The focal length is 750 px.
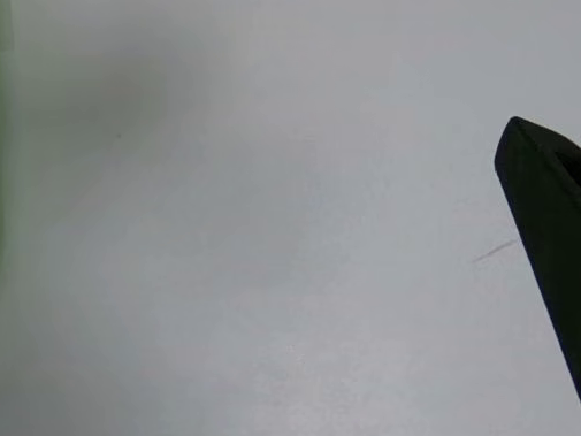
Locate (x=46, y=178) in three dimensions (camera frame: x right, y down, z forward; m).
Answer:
(-0.098, -0.016, 0.290)

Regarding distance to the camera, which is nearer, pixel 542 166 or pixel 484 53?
pixel 542 166

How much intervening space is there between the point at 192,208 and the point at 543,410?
0.16 metres

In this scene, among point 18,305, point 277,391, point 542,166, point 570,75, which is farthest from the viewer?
point 570,75

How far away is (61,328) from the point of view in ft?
0.96

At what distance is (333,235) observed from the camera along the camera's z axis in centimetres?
31.2

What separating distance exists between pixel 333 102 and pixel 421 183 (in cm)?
4.9

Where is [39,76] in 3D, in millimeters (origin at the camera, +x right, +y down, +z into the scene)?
(-101, -57, 289)

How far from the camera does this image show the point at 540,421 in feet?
1.08

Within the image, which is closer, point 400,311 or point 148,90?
point 148,90

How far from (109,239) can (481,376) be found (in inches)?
6.30

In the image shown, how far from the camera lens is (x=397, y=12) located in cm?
31.6

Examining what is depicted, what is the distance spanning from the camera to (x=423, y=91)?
31.9 centimetres

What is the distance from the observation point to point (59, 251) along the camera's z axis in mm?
292

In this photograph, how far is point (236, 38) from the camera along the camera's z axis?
304mm

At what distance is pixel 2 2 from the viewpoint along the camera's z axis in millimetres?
285

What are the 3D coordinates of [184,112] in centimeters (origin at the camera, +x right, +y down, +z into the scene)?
(-4.3, -4.3, 30.0)

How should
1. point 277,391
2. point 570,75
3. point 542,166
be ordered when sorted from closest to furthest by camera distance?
point 542,166 < point 277,391 < point 570,75

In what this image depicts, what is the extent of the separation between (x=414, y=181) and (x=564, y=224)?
0.22 metres

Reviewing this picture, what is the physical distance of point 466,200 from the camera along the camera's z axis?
12.71 inches

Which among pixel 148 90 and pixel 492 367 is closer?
pixel 148 90

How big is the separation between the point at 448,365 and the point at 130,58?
179 mm

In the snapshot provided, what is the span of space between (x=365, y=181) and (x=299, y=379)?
0.08 metres
